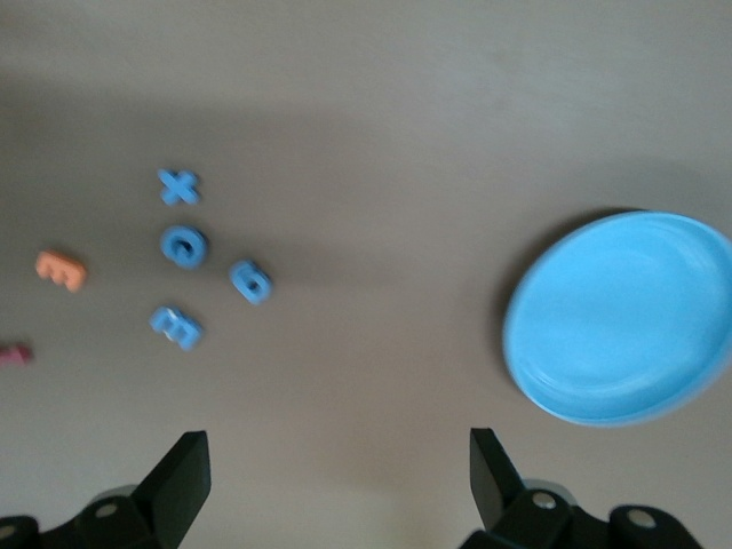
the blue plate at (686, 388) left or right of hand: right
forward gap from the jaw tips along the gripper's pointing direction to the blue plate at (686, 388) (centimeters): 21.7
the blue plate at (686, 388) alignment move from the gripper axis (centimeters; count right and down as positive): 29.6, 6.6
